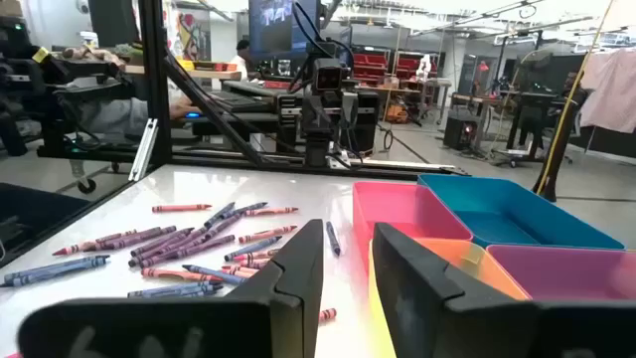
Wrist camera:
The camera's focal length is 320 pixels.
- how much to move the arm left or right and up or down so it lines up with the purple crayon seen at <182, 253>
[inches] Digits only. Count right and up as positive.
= [-6.4, -5.5]
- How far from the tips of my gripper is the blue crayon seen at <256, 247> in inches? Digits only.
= 10.8
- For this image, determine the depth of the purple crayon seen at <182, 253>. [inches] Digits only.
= 13.6
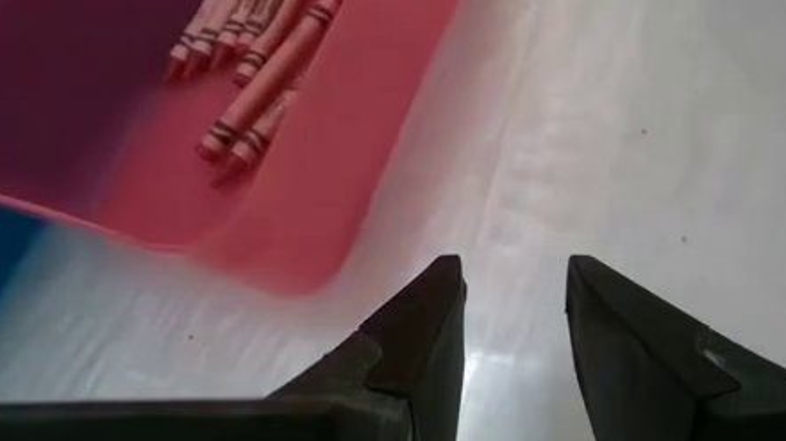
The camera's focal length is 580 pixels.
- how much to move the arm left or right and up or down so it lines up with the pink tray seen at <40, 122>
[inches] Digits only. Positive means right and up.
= [-6.1, +0.3]
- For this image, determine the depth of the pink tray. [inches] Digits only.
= 7.8
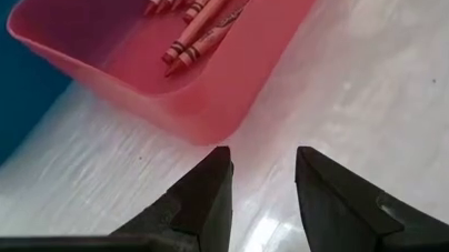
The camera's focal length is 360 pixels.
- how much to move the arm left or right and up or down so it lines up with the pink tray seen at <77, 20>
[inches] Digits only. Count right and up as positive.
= [-4.1, +1.1]
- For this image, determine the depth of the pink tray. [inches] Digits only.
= 8.6
